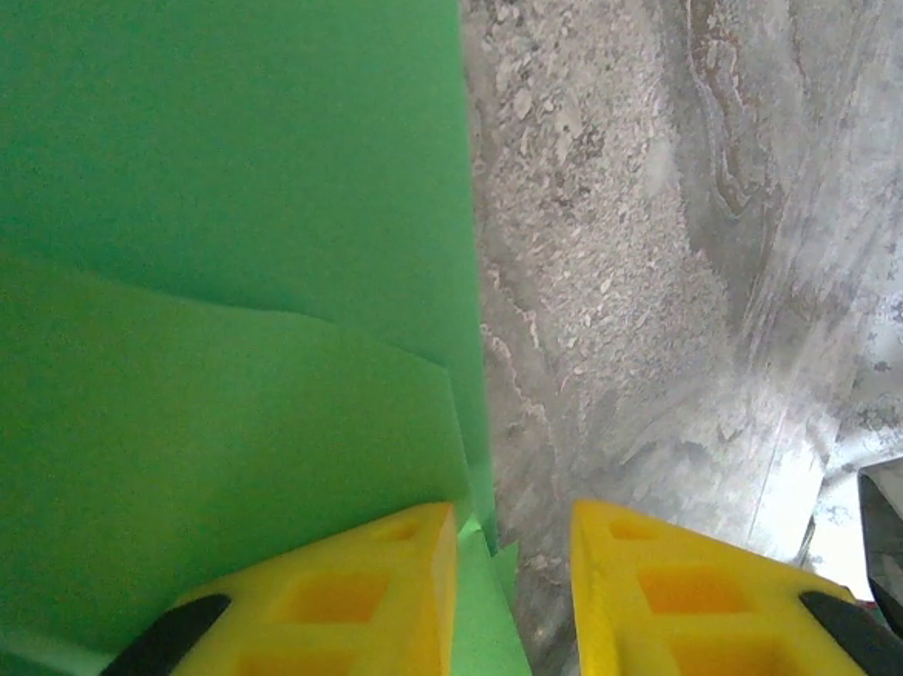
> Sideways move to line up with the green paper at pixel column 190, row 441, please.
A: left: 32 millimetres
B: right: 32 millimetres
A
> up or down, tool frame, gripper line to the green paper at pixel column 190, row 441, how far
A: down: 34 millimetres
B: up: 34 millimetres
B
